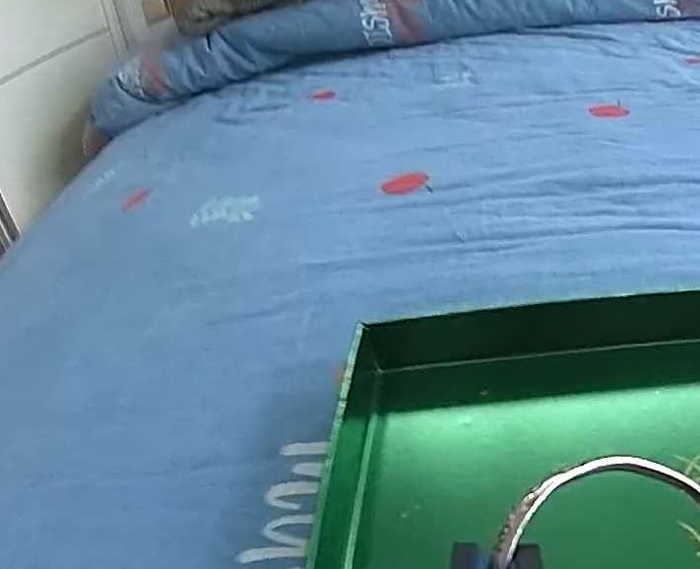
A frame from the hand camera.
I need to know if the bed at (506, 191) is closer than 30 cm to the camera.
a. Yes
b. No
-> b. No
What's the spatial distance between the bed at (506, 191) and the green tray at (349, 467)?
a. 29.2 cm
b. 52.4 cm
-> a. 29.2 cm
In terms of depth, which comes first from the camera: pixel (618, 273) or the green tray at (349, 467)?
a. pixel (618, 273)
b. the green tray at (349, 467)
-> b. the green tray at (349, 467)
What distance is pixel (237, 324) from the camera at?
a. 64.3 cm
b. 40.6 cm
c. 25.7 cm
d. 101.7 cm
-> b. 40.6 cm
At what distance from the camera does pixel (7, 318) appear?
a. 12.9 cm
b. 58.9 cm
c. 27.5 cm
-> b. 58.9 cm
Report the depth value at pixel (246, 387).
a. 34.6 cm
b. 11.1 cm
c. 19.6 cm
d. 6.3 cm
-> a. 34.6 cm
